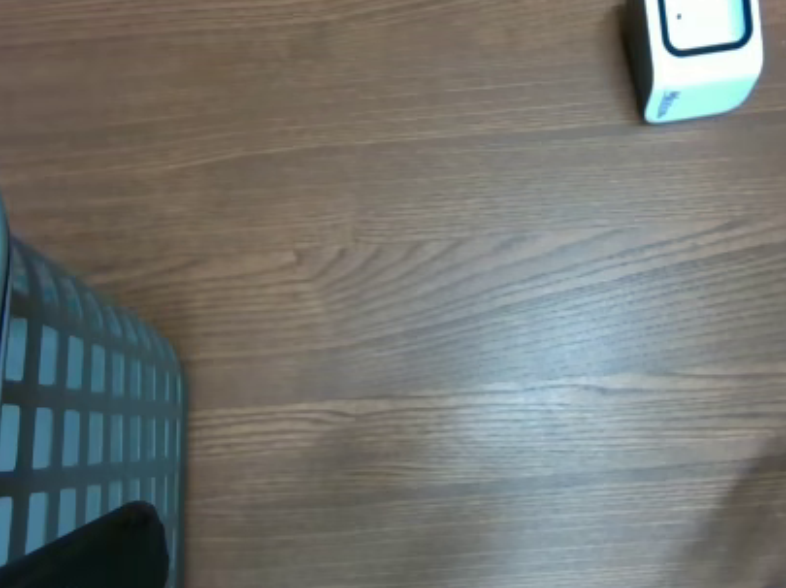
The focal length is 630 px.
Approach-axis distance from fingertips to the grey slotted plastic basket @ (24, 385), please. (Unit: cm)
14.8 centimeters
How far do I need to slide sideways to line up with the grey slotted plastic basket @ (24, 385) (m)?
left: 0.189 meters
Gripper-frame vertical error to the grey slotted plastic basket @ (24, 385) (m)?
down: 0.068 meters
